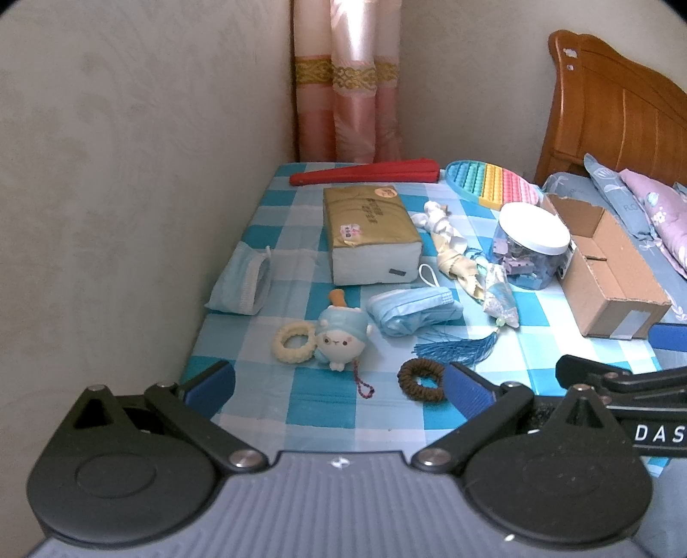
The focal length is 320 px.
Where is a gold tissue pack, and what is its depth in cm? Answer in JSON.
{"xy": [369, 234], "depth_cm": 31.6}
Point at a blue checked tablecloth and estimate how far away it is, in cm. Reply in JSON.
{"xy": [301, 412], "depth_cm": 24.1}
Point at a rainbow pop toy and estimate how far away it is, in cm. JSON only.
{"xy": [490, 183], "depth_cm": 53.8}
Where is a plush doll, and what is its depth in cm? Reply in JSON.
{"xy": [341, 337], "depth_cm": 25.2}
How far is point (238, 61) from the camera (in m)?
0.32
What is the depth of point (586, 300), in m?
0.28
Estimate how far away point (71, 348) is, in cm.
12.9
